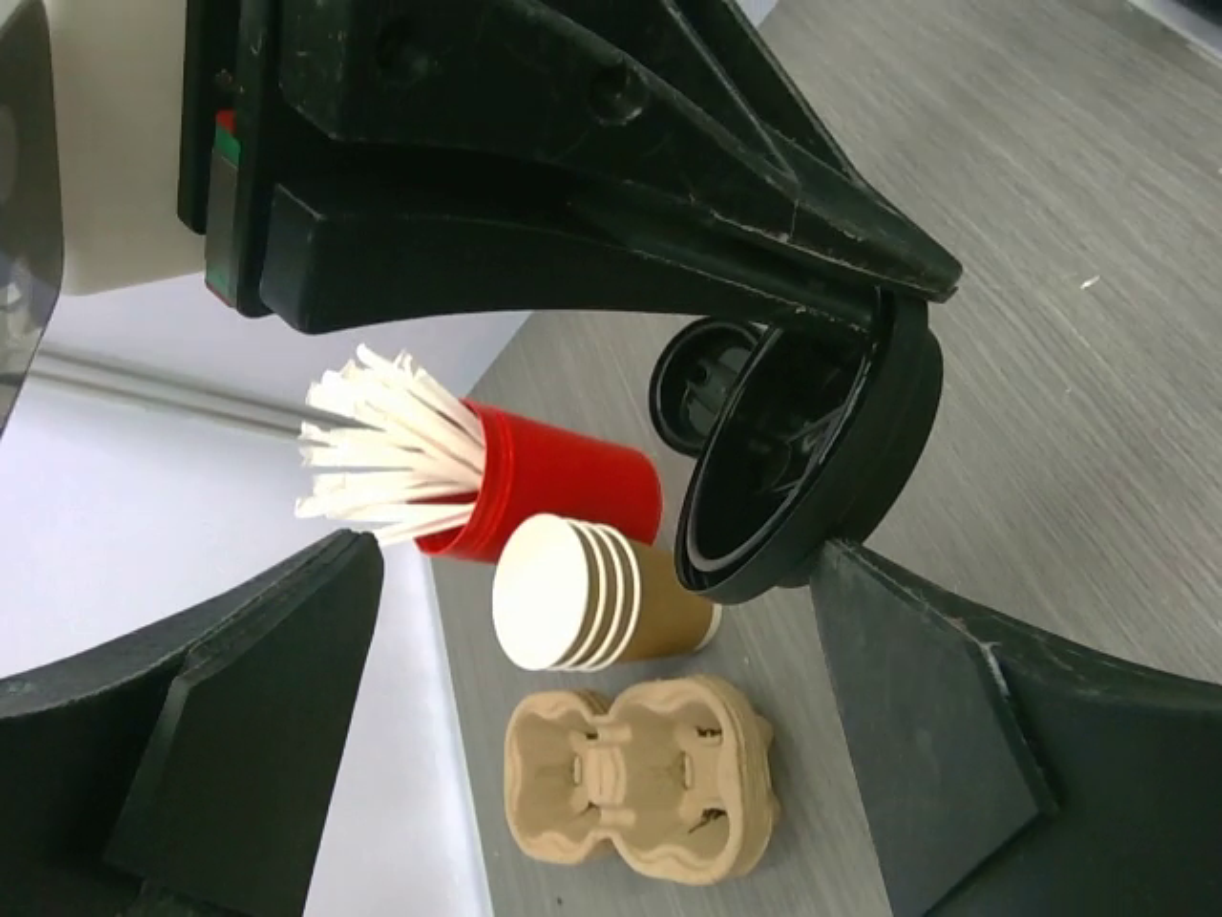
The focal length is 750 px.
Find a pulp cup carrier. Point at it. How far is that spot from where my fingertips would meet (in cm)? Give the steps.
Where the fingertips would meet: at (595, 554), depth: about 14.9 cm
Pulp cup carrier: at (640, 784), depth: about 44.9 cm
Forward = object depth - fingertip depth = 44.9 - 14.9 = 30.0 cm
Right of the fingertips: about 2.0 cm
Down from the fingertips: about 17.5 cm
Total distance = sqrt(forward^2 + right^2 + down^2) = sqrt(30.0^2 + 2.0^2 + 17.5^2) = 34.8 cm
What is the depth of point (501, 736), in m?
0.648
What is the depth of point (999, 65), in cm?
42.3
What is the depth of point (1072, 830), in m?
0.068
